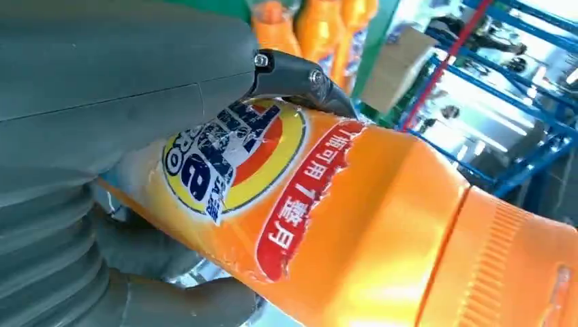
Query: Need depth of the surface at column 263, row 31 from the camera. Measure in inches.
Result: Depth: 13.6 inches.
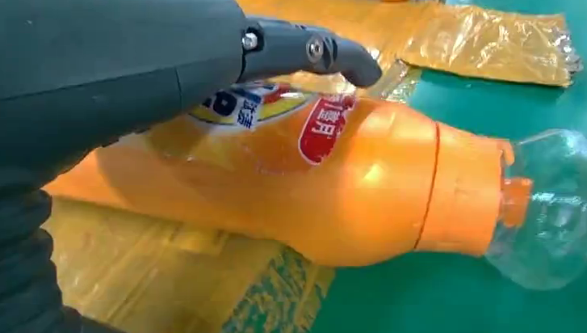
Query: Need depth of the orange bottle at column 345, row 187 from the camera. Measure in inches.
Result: Depth: 5.2 inches.
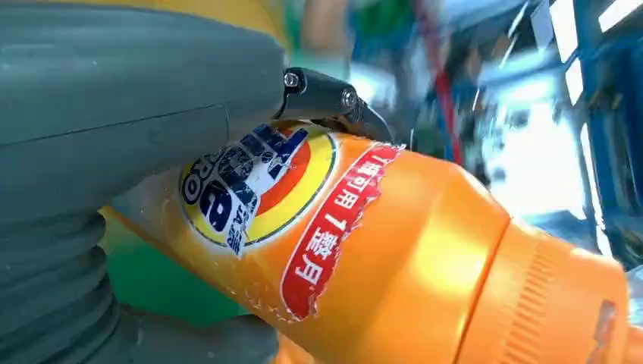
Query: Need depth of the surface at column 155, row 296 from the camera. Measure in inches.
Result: Depth: 12.4 inches.
